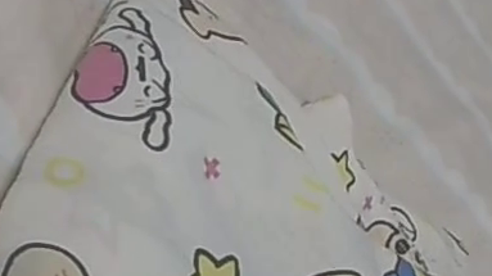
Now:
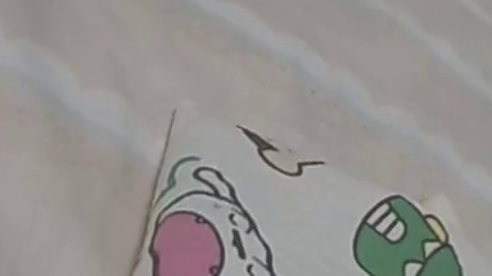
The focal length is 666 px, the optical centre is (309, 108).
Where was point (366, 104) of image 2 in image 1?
[300, 7]
